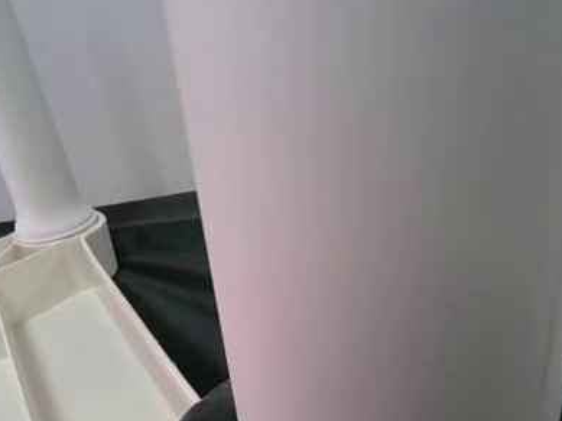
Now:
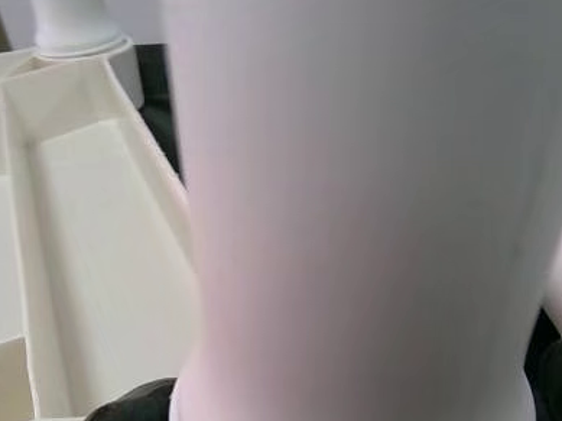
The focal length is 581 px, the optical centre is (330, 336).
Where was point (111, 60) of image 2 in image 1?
[87, 238]
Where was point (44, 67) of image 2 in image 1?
[27, 255]
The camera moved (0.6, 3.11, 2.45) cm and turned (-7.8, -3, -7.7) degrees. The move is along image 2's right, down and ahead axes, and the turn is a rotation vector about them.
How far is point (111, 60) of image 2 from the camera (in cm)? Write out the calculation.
In image 1: (87, 238)
Lens distortion: small
Corrected for the turn = (87, 238) rotated by (7.8, 3, 7.7) degrees = (135, 127)
Parallax in y = 127 - 60 = 67 px
Pixels from centre = 127 - 336 = -209 px
Depth = (focal length * move down - pixels from centre * move ahead) / parallax = (581 * 3.11 - (-209) * 2.45) / 67 = (1806.91 - (-512.05)) / 67 = 2318.96 / 67 = 34.6 cm
